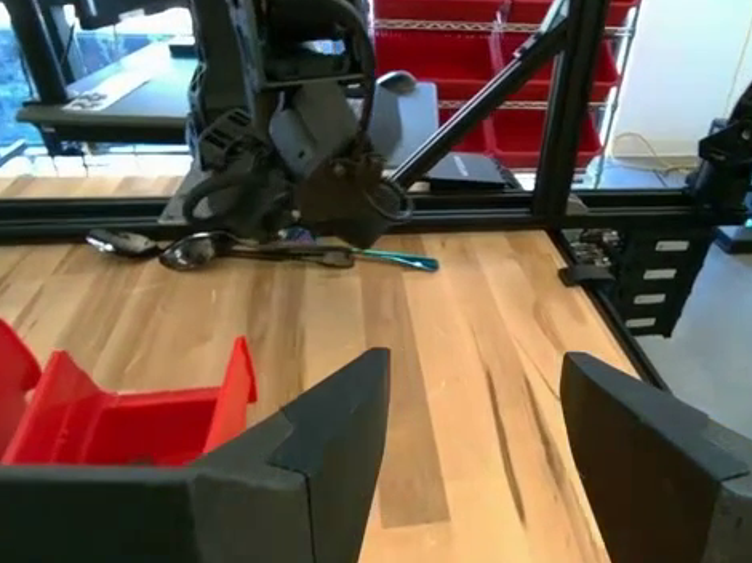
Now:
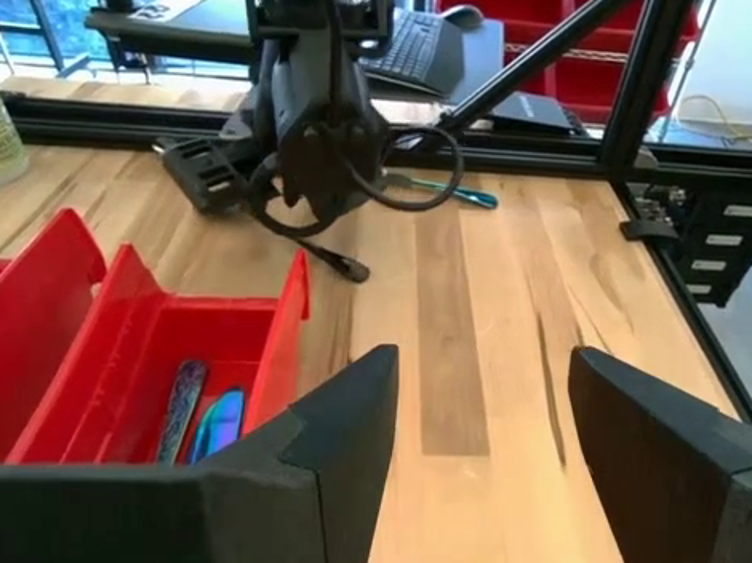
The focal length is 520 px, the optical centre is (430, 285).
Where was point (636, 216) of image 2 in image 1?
[572, 262]
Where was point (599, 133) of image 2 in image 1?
[531, 184]
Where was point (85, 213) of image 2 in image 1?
[17, 316]
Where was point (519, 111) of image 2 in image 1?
[453, 171]
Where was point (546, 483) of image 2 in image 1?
[507, 543]
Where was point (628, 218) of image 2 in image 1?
[565, 264]
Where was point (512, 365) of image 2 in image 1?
[465, 424]
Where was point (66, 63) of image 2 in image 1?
[1, 151]
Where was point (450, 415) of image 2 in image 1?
[407, 483]
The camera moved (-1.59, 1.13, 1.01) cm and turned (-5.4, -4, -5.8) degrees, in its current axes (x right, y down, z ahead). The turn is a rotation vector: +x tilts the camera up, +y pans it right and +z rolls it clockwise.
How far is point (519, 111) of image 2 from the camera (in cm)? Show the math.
Same point in image 1: (453, 171)
Lens distortion: small
With the camera's turn undone = (453, 171) rotated by (5.4, 4, 5.8) degrees = (505, 122)
Parallax in x = 505 - 519 = -14 px
Pixels from centre = 505 - 430 = 75 px
Depth = (focal length * move right - pixels from centre * move ahead) / parallax = (520 * (-1.59) - 75 * 1.01) / (-14) = (-826.8 - 75.75) / (-14) = -902.55 / (-14) = 64.5 cm
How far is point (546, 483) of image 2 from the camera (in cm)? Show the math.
Same point in image 1: (507, 543)
Lens distortion: small
With the camera's turn undone = (507, 543) rotated by (5.4, 4, 5.8) degrees = (517, 495)
Parallax in x = 517 - 546 = -29 px
Pixels from centre = 517 - 430 = 87 px
Depth = (focal length * move right - pixels from centre * move ahead) / parallax = (520 * (-1.59) - 87 * 1.01) / (-29) = (-826.8 - 87.87) / (-29) = -914.67 / (-29) = 31.5 cm
